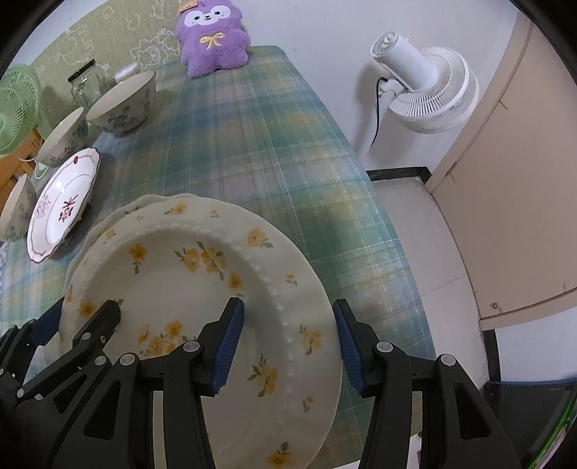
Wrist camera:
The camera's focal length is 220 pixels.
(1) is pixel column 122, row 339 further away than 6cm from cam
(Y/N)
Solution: Y
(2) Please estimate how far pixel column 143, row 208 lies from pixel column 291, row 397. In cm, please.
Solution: 15.4cm
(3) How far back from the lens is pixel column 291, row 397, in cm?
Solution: 8.6cm
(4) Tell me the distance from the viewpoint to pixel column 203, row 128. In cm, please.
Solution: 23.9cm
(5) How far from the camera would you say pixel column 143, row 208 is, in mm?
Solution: 138mm
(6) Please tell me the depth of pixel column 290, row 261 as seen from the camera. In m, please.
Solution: 0.117m
